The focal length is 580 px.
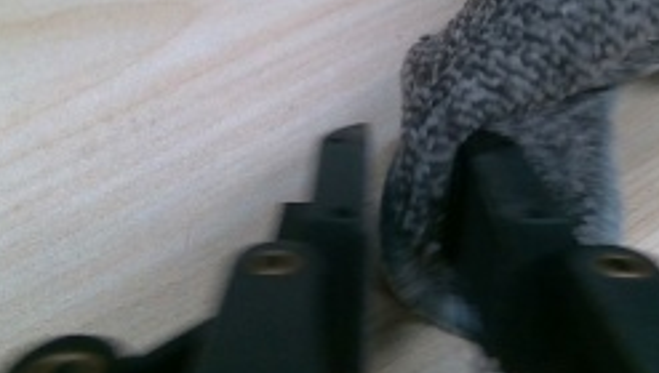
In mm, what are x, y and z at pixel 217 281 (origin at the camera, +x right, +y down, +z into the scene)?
(-21, 18, 111)

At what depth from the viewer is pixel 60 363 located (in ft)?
0.209

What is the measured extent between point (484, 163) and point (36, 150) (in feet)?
0.284

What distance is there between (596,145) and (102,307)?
0.097 m

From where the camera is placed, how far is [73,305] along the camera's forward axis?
107mm

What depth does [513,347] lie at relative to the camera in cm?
7.6

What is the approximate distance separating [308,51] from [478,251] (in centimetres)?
6.8

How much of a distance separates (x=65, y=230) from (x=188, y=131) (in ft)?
0.097

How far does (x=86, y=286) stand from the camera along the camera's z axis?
0.109 meters

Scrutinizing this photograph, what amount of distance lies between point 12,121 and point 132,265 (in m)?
0.039

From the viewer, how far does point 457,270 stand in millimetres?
94

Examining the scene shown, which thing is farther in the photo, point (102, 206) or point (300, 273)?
point (102, 206)

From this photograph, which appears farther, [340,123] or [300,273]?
[340,123]

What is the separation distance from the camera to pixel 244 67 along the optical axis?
12.9 centimetres

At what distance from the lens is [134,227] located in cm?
11.3

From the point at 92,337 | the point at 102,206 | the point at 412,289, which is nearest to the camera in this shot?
the point at 92,337

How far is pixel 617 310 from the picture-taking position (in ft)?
0.201

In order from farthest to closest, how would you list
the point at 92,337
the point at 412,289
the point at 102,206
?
the point at 102,206, the point at 412,289, the point at 92,337

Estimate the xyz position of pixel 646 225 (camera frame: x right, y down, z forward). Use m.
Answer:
(0.070, 0.009, 0.124)

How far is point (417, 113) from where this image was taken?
9.6cm

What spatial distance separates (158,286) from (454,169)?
5.8 cm

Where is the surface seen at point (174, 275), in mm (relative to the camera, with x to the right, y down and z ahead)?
(-29, 16, 111)

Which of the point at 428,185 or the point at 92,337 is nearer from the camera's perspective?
the point at 92,337
